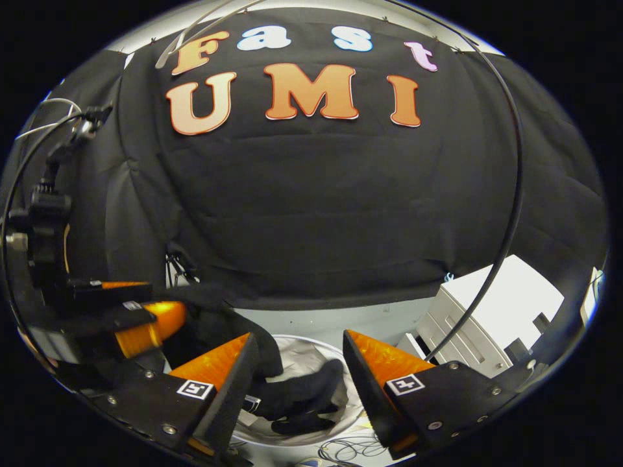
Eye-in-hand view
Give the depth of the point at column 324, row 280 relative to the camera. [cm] 122.6 centimetres from the camera.
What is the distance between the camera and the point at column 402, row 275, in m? Roughly 1.294 metres.
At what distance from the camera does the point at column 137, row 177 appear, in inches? It's about 28.7 inches away.
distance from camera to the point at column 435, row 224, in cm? Looks like 112.0 centimetres.
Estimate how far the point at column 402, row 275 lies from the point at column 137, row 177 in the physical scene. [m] Straight line: 1.714 metres.
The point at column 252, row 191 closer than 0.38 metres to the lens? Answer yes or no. No.
